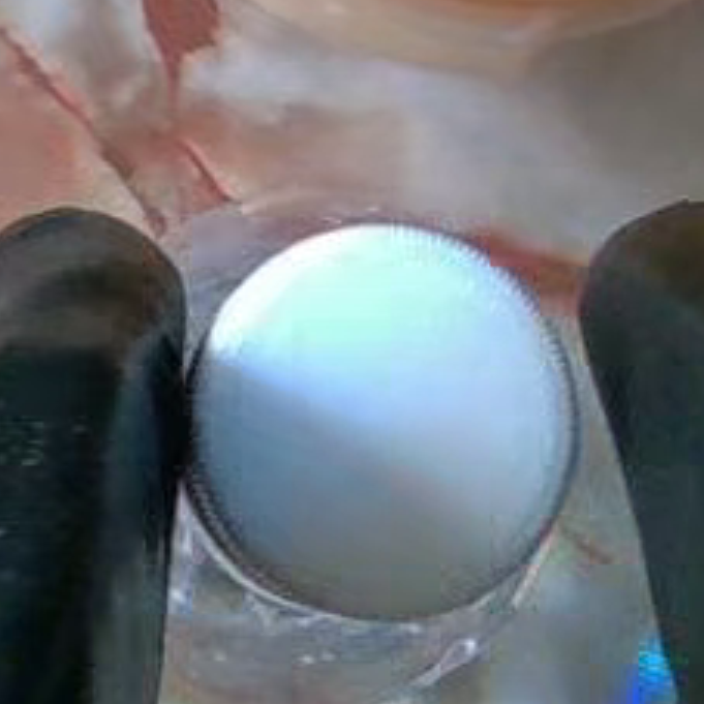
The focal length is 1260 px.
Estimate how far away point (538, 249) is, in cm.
23.4
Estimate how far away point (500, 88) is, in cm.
24.3
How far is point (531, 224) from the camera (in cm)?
23.5
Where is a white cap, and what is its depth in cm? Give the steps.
Pixel: (386, 395)
Edges: (384, 227), (384, 618)
Size in pixels = 618 − 227 = 391 px
True size ≈ 2.8 cm
Distance = focal length × true size / size in pixels = 1260 × 2.8 / 391 = 9.0 cm
